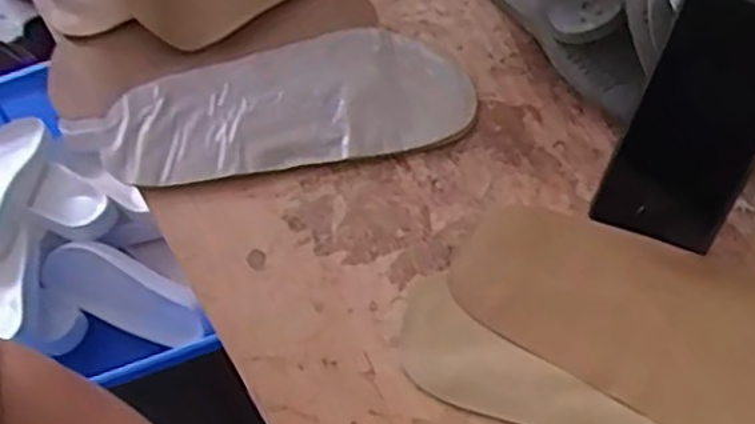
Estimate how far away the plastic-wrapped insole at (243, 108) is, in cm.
57.0
